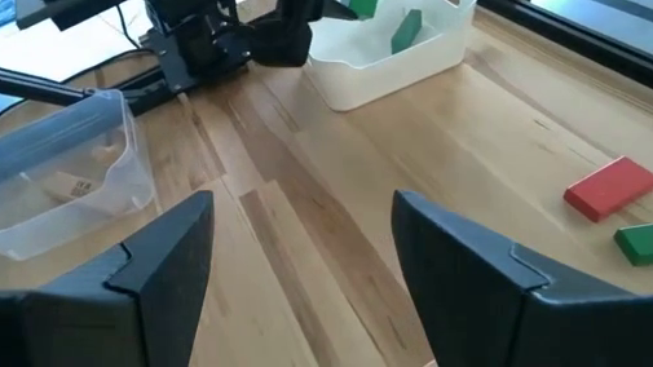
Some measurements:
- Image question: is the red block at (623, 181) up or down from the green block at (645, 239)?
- Up.
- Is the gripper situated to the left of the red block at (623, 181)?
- Yes.
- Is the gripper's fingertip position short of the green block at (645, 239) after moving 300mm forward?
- No.
